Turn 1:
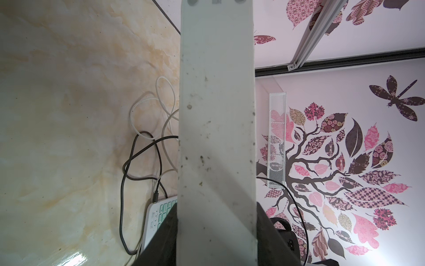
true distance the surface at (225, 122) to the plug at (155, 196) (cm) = 30.9
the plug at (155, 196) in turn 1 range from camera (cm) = 31.7
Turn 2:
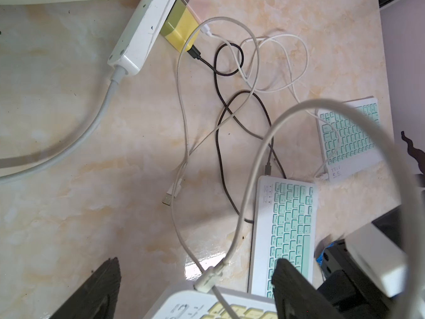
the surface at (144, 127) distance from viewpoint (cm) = 26.6
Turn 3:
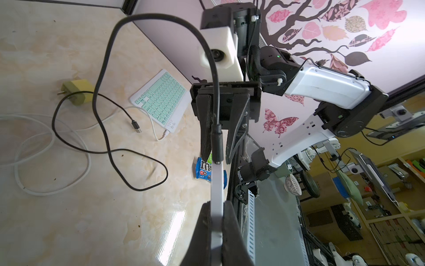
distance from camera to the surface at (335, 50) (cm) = 58.3
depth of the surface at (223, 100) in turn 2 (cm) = 33.3
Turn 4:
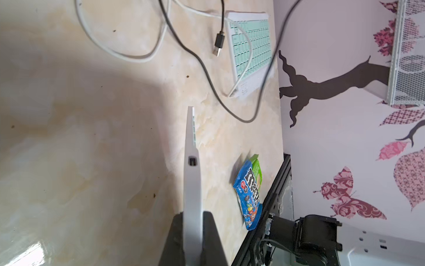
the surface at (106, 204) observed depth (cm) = 16.0
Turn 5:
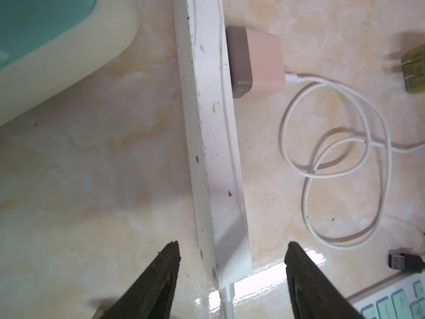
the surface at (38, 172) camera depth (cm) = 14.3
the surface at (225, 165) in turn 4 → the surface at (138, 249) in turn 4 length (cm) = 18.8
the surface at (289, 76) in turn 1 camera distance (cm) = 75.6
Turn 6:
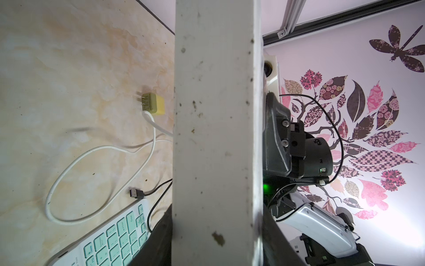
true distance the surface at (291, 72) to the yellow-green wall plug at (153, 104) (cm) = 63.5
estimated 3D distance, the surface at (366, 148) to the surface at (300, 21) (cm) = 57.6
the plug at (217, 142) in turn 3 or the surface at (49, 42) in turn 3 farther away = surface at (49, 42) in turn 3
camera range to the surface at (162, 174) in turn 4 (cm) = 21.4
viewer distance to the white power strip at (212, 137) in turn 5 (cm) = 11.0
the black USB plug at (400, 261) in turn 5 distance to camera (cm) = 15.8
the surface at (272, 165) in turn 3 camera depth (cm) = 49.4
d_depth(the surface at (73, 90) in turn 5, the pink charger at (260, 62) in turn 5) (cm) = 2.2
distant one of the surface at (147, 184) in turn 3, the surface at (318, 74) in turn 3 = surface at (147, 184) in turn 3
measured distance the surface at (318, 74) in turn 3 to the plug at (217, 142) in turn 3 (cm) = 29.7
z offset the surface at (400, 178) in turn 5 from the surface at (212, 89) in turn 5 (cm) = 5.1
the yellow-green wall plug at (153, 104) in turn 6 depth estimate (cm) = 32.5
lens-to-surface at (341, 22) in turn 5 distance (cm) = 15.7
